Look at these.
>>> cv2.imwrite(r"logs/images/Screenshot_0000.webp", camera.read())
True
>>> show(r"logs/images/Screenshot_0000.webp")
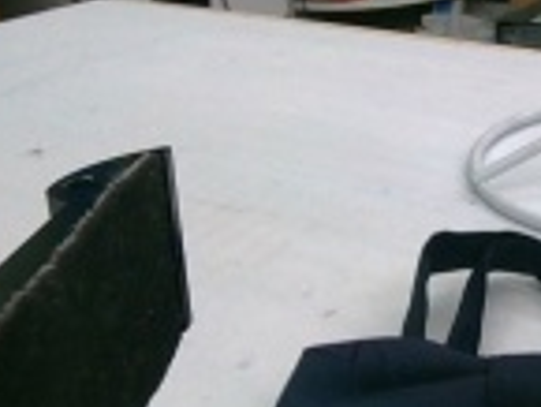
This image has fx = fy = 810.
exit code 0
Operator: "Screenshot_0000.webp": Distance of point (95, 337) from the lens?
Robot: About 3.3 inches.
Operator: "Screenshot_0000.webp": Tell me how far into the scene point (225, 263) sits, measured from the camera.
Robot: About 11.9 inches.
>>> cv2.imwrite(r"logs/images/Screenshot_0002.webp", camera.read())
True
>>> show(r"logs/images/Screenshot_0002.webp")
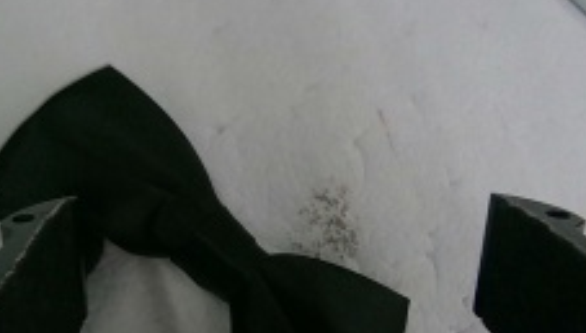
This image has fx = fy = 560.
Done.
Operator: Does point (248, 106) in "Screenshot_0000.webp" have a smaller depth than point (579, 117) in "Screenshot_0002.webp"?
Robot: No.
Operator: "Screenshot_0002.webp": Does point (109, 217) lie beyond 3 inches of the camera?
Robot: Yes.
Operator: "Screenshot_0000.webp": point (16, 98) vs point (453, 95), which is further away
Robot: Point (16, 98).
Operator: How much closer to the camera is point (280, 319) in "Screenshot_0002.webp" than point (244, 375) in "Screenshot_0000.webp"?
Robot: 5.7 inches.
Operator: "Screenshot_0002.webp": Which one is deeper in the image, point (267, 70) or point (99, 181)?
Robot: Point (267, 70).
